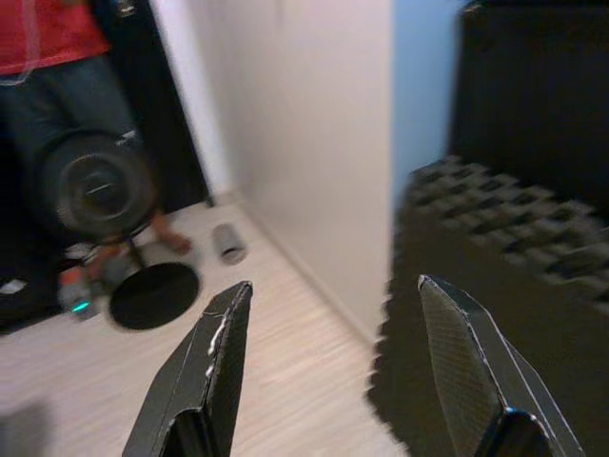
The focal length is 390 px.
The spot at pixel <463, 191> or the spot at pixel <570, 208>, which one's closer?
spot at pixel <570, 208>
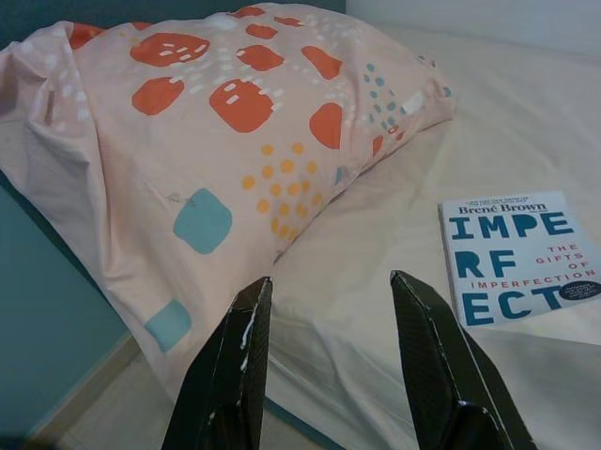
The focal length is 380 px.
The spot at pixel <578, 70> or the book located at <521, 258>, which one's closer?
book located at <521, 258>
